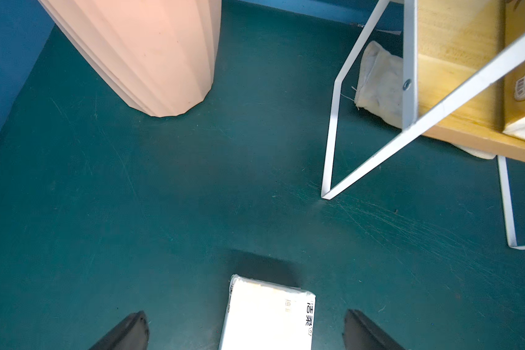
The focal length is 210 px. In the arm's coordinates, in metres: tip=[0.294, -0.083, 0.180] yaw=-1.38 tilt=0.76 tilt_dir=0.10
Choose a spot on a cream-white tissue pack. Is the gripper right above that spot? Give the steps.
Cream-white tissue pack: at (267, 332)
Where the gripper would land: (234, 280)
Offset right in the picture ~ 0.032 m
Offset up in the picture ~ -0.044 m
Picture right, in the arm's axes = (cos(yaw), sin(yaw)) = (cos(-1.38), sin(-1.38)) = (0.190, -0.982)
Picture up, in the arm's axes = (-sin(yaw), cos(yaw)) = (0.982, 0.190)
Move = offset right * picture right + offset up * picture up = 0.032 * (0.190, -0.982) + (-0.044) * (0.982, 0.190) = (-0.037, -0.040) m
Target = tip + move = (0.294, -0.083) + (-0.037, -0.040) = (0.257, -0.123) m
Length of the move = sqrt((-0.037)**2 + (-0.040)**2) = 0.054 m
Lined up (within 0.02 m)? 0.054 >= 0.02, so no
